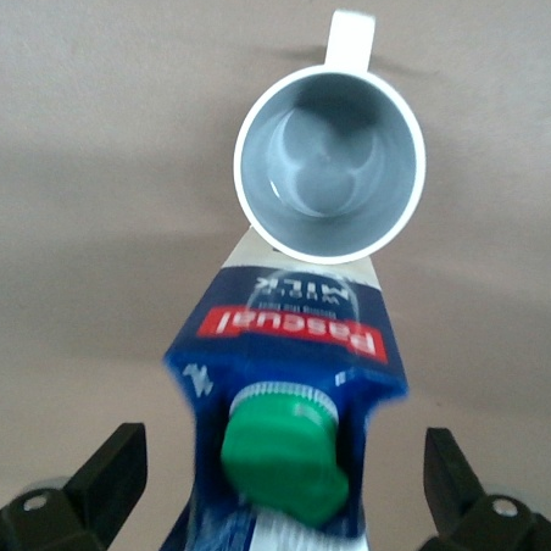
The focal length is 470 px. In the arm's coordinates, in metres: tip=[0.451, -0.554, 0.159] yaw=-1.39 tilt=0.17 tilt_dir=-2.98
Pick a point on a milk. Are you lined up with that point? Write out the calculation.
Milk: at (288, 379)
Where the gripper would land: (286, 453)
Gap right in the image ≈ 0.003 m
Gap up in the image ≈ 0.039 m
Image right, in the arm's axes = (cos(yaw), sin(yaw)) = (cos(-1.39), sin(-1.39)) = (0.180, -0.984)
Image up, in the arm's axes = (-sin(yaw), cos(yaw)) = (0.984, 0.180)
Move = gap right * image right + gap up * image up = 0.003 * (0.180, -0.984) + 0.039 * (0.984, 0.180) = (0.039, 0.004) m
Goal = tip + move = (0.451, -0.554) + (0.039, 0.004) = (0.490, -0.550) m
Length of the move = sqrt(0.039^2 + 0.004^2) = 0.039 m
Lined up (within 0.02 m)? 0.039 >= 0.02, so no
